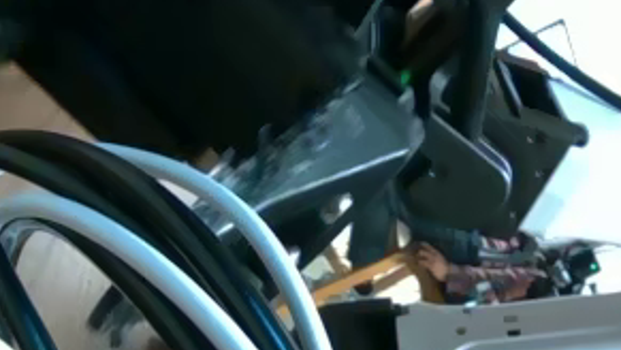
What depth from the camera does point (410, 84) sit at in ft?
0.85

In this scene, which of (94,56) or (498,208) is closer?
(94,56)

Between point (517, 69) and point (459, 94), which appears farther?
point (517, 69)

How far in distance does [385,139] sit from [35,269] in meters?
0.33

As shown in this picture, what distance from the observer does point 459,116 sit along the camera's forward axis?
0.850 ft

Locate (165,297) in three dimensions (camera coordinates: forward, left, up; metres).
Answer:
(0.074, 0.015, -0.013)

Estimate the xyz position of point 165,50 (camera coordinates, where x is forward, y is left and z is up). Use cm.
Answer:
(18.1, 3.6, 3.1)

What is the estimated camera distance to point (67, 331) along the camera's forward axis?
0.42m

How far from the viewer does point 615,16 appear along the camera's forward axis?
396.6 centimetres

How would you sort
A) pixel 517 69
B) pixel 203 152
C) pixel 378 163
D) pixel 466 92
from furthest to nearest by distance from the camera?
1. pixel 517 69
2. pixel 466 92
3. pixel 203 152
4. pixel 378 163

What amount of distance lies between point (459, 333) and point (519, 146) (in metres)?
0.15

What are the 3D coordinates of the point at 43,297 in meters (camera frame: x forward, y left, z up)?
(0.413, 0.157, -0.073)

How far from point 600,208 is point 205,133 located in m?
0.19

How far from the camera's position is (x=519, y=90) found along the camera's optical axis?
0.30 metres

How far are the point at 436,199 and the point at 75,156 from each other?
0.20 meters

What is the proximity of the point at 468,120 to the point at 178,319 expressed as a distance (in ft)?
0.67

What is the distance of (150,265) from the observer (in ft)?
0.24

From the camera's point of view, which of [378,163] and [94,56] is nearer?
[378,163]

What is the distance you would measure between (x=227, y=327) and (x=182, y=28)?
0.12 m

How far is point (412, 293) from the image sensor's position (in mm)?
1977

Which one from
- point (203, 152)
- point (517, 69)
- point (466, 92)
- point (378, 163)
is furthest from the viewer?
point (517, 69)

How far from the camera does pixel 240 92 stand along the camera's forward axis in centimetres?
17.4

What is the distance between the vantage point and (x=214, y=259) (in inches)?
3.04
